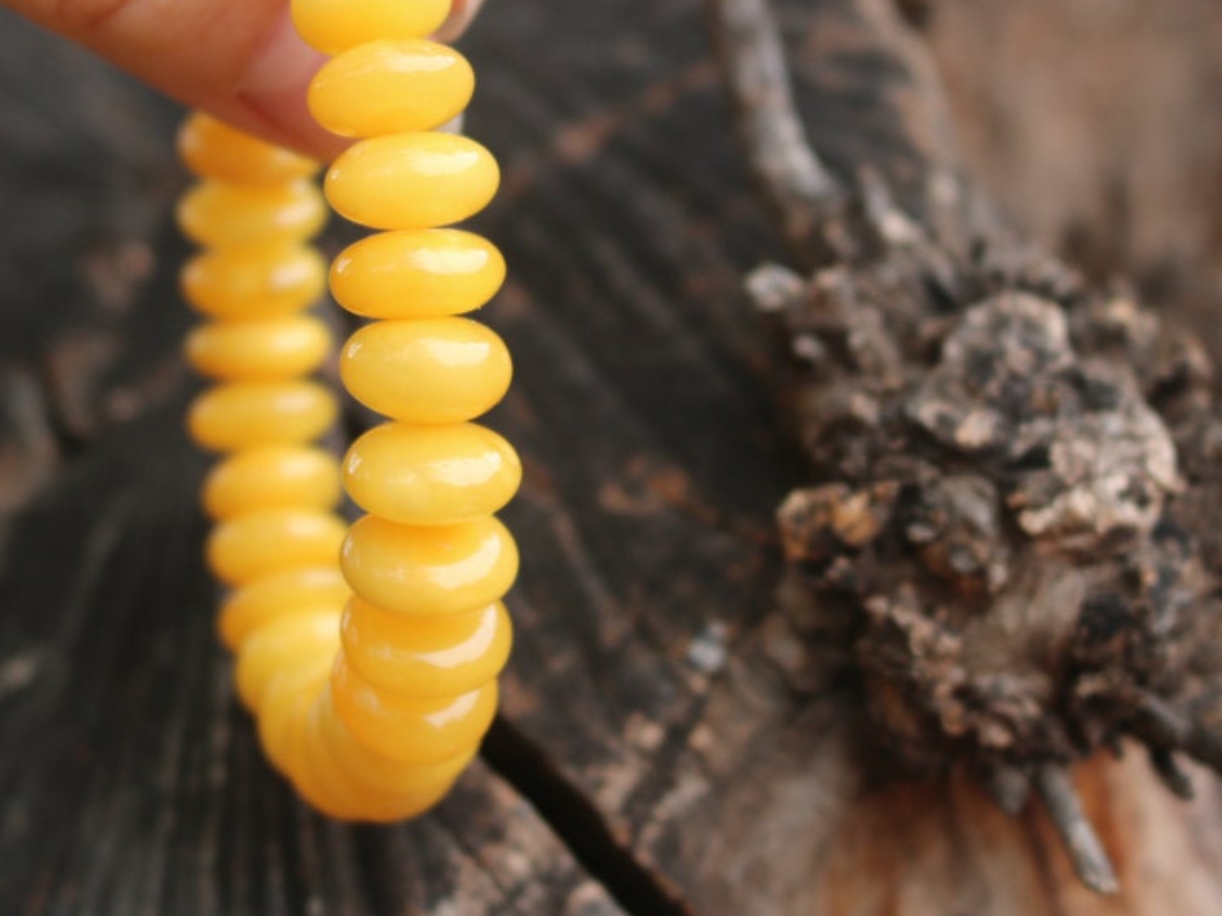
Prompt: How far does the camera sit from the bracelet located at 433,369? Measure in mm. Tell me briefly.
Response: Measured from the camera, the bracelet located at 433,369 is 126 mm away.

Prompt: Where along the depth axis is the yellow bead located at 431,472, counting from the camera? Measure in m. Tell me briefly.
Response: The distance from the camera to the yellow bead located at 431,472 is 0.13 m.

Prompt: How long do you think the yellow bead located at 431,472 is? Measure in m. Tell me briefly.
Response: The maximum extent of the yellow bead located at 431,472 is roughly 0.01 m.

